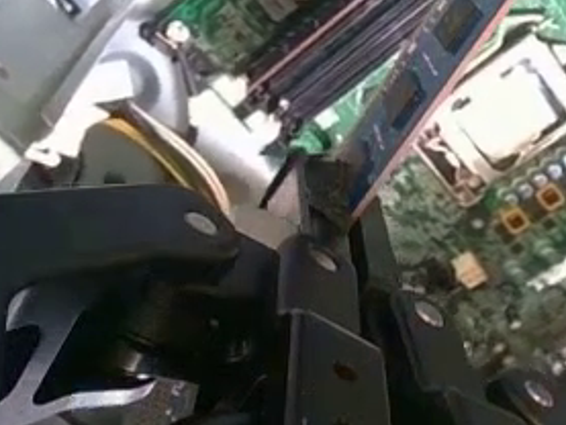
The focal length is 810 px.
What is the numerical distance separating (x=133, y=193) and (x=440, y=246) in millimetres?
276

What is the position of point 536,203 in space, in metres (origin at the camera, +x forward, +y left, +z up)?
(0.359, -0.113, 0.004)

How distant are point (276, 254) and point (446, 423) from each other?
1.61 inches

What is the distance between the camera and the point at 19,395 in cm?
9.2

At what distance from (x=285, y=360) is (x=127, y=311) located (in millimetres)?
26

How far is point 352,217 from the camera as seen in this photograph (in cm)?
14.0

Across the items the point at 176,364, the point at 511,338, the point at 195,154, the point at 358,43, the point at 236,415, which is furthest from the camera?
the point at 511,338

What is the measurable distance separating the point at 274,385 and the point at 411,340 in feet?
0.103

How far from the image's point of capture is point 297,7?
0.311m

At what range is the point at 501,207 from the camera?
14.14 inches

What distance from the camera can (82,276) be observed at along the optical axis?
3.61 inches

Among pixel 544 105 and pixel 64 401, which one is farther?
pixel 544 105

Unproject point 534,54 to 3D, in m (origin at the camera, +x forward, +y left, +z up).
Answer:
(0.323, -0.100, 0.063)

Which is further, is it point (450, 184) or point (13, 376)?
point (450, 184)

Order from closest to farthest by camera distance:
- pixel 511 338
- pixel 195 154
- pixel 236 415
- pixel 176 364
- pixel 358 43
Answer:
pixel 236 415
pixel 176 364
pixel 358 43
pixel 195 154
pixel 511 338

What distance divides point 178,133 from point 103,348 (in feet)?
0.831

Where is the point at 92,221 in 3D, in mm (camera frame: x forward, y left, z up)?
(99, 23, -1)

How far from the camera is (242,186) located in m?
0.365

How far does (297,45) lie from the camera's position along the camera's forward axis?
0.990 feet

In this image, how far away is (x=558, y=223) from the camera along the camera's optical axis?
0.364 metres

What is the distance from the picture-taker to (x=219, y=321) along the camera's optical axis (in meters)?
0.110

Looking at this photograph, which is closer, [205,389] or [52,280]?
[52,280]

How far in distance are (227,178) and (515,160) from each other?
0.125 metres
